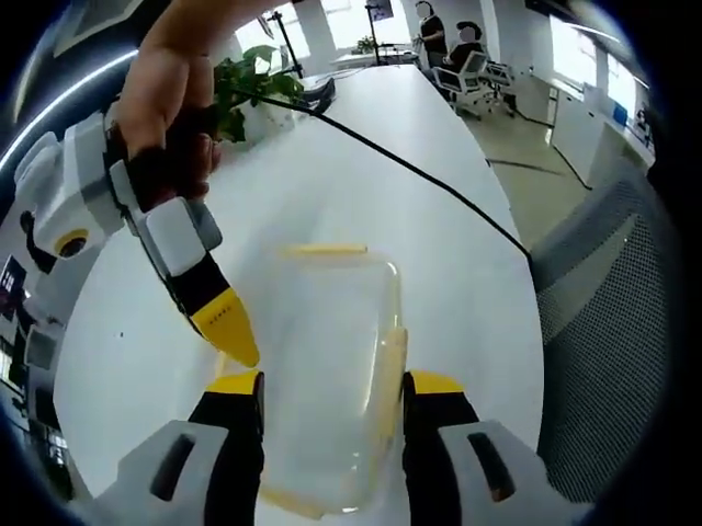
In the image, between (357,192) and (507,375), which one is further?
(357,192)

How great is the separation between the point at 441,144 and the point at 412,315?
334 mm

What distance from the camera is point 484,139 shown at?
1792 millimetres

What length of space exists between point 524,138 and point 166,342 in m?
3.175

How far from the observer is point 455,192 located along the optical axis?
0.922 ft

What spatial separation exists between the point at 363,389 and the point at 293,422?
0.228 feet

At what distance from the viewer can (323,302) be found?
23.0cm

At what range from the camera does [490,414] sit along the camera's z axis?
0.134m

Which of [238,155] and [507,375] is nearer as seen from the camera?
[507,375]

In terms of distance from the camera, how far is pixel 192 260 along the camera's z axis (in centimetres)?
7.9

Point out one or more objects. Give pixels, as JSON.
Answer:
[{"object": "thin black cable", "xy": [418, 172]}]

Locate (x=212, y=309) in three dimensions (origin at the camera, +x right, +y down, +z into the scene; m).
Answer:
(-0.054, 0.018, 0.084)

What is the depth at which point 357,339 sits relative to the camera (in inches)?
7.94

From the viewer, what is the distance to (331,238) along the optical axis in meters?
0.276

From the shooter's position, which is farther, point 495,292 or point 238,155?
point 238,155

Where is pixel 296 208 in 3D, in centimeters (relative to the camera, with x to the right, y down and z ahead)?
(-6.8, -8.2, 32.4)

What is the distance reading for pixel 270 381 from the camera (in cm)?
19.2

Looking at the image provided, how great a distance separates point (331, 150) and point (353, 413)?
0.424 meters
